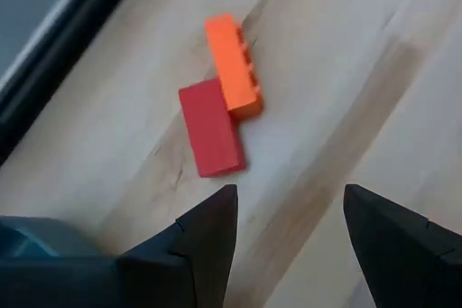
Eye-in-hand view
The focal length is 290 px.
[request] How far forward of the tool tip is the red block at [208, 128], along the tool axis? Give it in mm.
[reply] The red block at [208, 128] is 84 millimetres ahead.
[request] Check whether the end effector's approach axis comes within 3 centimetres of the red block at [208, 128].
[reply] no
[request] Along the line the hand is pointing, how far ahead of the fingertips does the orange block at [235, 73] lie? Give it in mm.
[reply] 99 millimetres in the pointing direction.
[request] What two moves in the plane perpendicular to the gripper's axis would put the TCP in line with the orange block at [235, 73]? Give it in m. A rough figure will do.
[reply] Move 0.03 metres to the left and 0.04 metres up.
